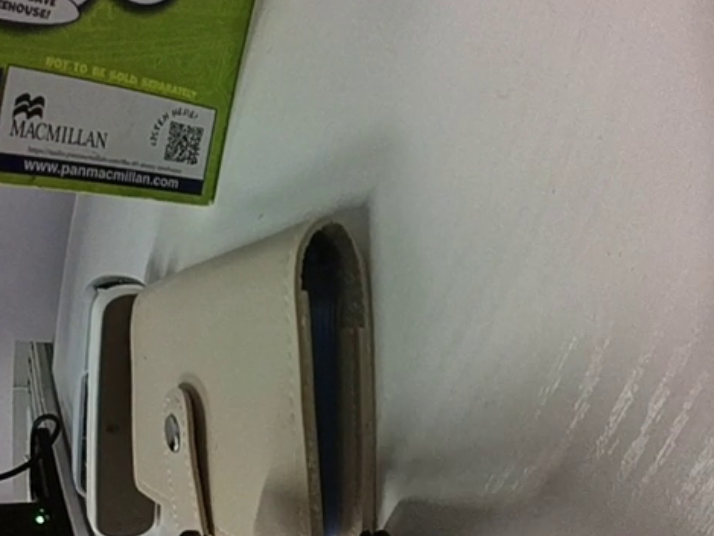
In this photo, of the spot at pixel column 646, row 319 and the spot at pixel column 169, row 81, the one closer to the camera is the spot at pixel column 646, row 319.
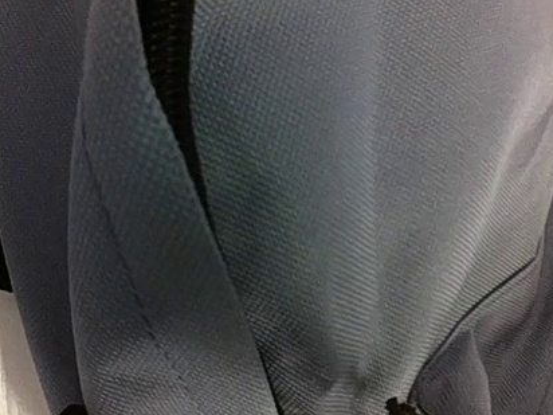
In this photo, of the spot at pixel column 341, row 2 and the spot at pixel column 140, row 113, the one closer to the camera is the spot at pixel column 140, row 113.
